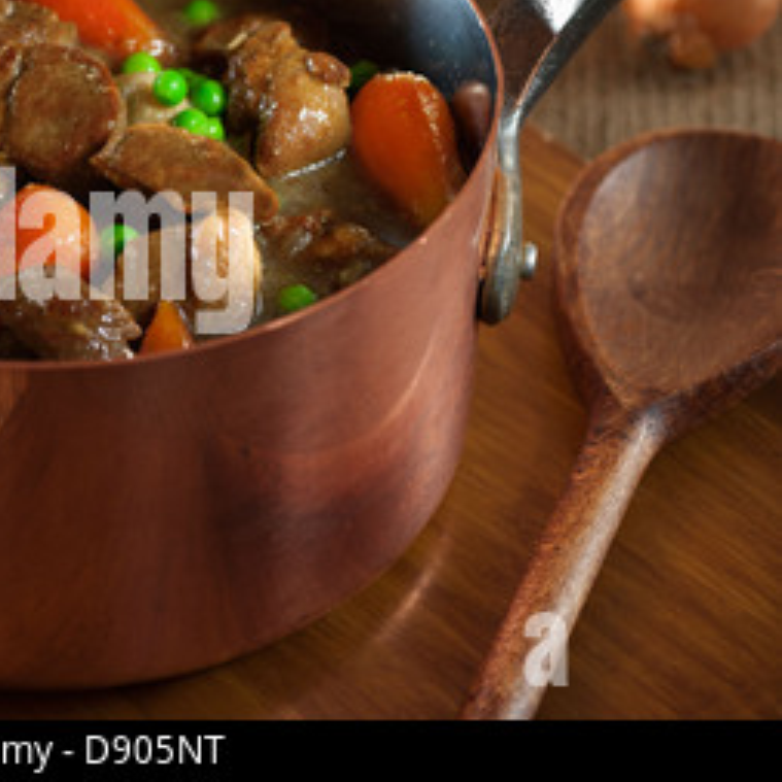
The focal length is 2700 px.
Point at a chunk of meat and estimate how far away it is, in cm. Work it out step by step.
Pixel: (183, 168)
Edges: (97, 153), (276, 196)
Span in pixels = sqrt((276 - 97)**2 + (196 - 153)**2) = 184 px
True span ~ 3.6 cm
Depth = focal length * true span / span in pixels = 2700 * 3.6 / 184 = 52.8 cm
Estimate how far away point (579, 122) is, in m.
0.73
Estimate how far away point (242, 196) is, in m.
0.52
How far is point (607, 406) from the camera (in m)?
0.54
